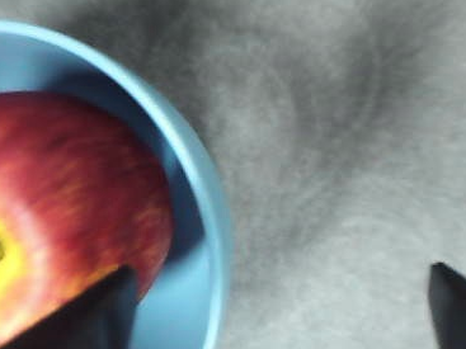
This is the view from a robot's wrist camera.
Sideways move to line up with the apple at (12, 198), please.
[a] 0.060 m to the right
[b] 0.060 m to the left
b
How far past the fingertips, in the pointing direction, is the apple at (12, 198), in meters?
0.009 m
